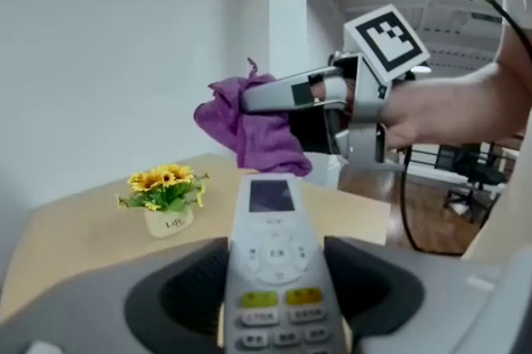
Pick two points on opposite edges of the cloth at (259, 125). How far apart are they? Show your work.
Physical span ≈ 13.5 cm
Edge pixels: (218, 82), (307, 174)
Span in the image = sqrt((307 - 218)^2 + (174 - 82)^2) = 128 px
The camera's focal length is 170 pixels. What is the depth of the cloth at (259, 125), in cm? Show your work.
Distance = focal length * physical span / span in the image = 170 * 13.5 / 128 = 17.9 cm
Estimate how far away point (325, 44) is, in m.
2.05
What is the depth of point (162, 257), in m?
0.07
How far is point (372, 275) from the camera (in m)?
0.06
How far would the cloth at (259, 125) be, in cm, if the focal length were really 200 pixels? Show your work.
Distance = focal length * physical span / span in the image = 200 * 13.5 / 128 = 21.1 cm
